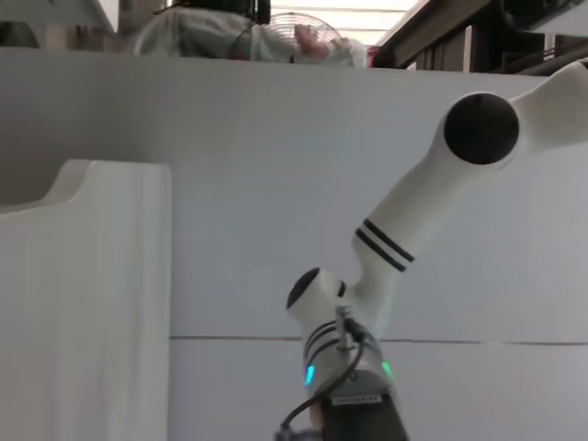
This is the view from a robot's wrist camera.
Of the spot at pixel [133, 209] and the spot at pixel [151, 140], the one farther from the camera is the spot at pixel [151, 140].
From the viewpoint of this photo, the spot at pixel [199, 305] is 79 cm away.
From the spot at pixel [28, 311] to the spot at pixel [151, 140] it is 51 cm.
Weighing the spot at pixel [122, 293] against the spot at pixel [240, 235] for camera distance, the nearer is the spot at pixel [122, 293].
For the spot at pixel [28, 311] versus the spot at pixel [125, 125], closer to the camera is the spot at pixel [28, 311].
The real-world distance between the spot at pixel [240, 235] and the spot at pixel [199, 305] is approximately 12 cm.
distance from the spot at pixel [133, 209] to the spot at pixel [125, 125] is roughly 28 cm
